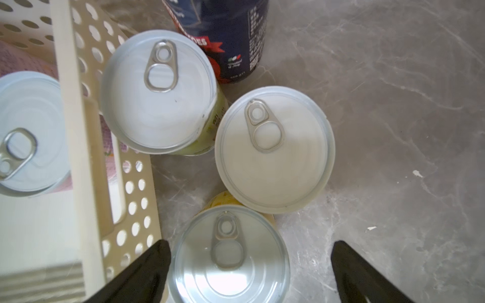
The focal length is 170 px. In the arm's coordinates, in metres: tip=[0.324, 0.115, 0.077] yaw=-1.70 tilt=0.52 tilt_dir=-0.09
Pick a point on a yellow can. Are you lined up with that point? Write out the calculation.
Yellow can: pixel (227, 262)
Where the gripper would land: (249, 240)
Offset right in the image: about -0.014 m
Offset up in the image: about -0.012 m
Image right, in the arm's axes = (cos(yaw), sin(yaw)) = (cos(-1.70), sin(-1.70)) = (-0.129, -0.992)
Image up, in the arm's axes = (-sin(yaw), cos(yaw)) = (0.992, -0.129)
Move = offset right * image right + offset up * image up = -0.014 * (-0.129, -0.992) + (-0.012) * (0.992, -0.129) = (-0.010, 0.015) m
New position = tip + move = (0.324, 0.115) + (-0.010, 0.015) = (0.314, 0.130) m
Length of the move = sqrt((-0.010)^2 + 0.015^2) = 0.018 m
Lined up (within 0.02 m)? 0.018 < 0.02, so yes
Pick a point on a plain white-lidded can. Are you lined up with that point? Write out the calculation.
Plain white-lidded can: pixel (274, 149)
Where the gripper would land: (249, 240)
Offset right in the image: about 0.015 m
Offset up in the image: about 0.053 m
Image right, in the arm's axes = (cos(yaw), sin(yaw)) = (cos(-1.70), sin(-1.70)) = (-0.129, -0.992)
Image up, in the arm's axes = (-sin(yaw), cos(yaw)) = (0.992, -0.129)
Move = offset right * image right + offset up * image up = 0.015 * (-0.129, -0.992) + 0.053 * (0.992, -0.129) = (0.051, -0.022) m
New position = tip + move = (0.324, 0.115) + (0.051, -0.022) = (0.375, 0.093) m
Length of the move = sqrt(0.051^2 + (-0.022)^2) = 0.056 m
Lined up (within 0.02 m)? 0.056 >= 0.02, so no
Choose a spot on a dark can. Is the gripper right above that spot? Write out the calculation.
Dark can: pixel (230, 39)
Where the gripper would land: (249, 240)
Offset right in the image: about -0.012 m
Offset up in the image: about 0.118 m
Image right, in the arm's axes = (cos(yaw), sin(yaw)) = (cos(-1.70), sin(-1.70)) = (-0.129, -0.992)
Image up, in the arm's axes = (-sin(yaw), cos(yaw)) = (0.992, -0.129)
Move = offset right * image right + offset up * image up = -0.012 * (-0.129, -0.992) + 0.118 * (0.992, -0.129) = (0.119, -0.003) m
New position = tip + move = (0.324, 0.115) + (0.119, -0.003) = (0.443, 0.112) m
Length of the move = sqrt(0.119^2 + (-0.003)^2) = 0.119 m
Lined up (within 0.02 m)? 0.119 >= 0.02, so no
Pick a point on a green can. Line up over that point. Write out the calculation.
Green can: pixel (160, 91)
Where the gripper would land: (249, 240)
Offset right in the image: about -0.058 m
Offset up in the image: about 0.088 m
Image right, in the arm's axes = (cos(yaw), sin(yaw)) = (cos(-1.70), sin(-1.70)) = (-0.129, -0.992)
Image up, in the arm's axes = (-sin(yaw), cos(yaw)) = (0.992, -0.129)
Move = offset right * image right + offset up * image up = -0.058 * (-0.129, -0.992) + 0.088 * (0.992, -0.129) = (0.095, 0.046) m
New position = tip + move = (0.324, 0.115) + (0.095, 0.046) = (0.419, 0.161) m
Length of the move = sqrt(0.095^2 + 0.046^2) = 0.106 m
Lined up before moving (within 0.02 m)? 0.106 >= 0.02, so no
